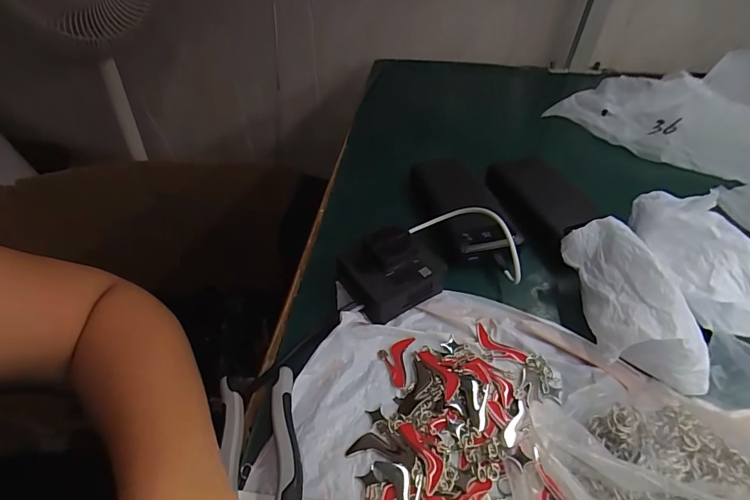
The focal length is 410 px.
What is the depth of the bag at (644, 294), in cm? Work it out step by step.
Opposite edges: (599, 218), (687, 395)
Actual size ≈ 15.7 cm
Size in pixels = √((687 - 599)² + (395 - 218)²) = 198 px
Distance from the camera = focal length × actual size / size in pixels = 410 × 15.7 / 198 = 32.5 cm
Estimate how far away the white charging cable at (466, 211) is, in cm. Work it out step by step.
Opposite edges: (409, 228), (520, 281)
Actual size ≈ 11.2 cm
Size in pixels = √((520 - 409)² + (281 - 228)²) = 123 px
Distance from the camera = focal length × actual size / size in pixels = 410 × 11.2 / 123 = 37.3 cm
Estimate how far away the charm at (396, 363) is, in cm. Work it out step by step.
Opposite edges: (408, 337), (398, 388)
Actual size ≈ 4.2 cm
Size in pixels = √((408 - 398)² + (388 - 337)²) = 52 px
Distance from the camera = focal length × actual size / size in pixels = 410 × 4.2 / 52 = 33.1 cm
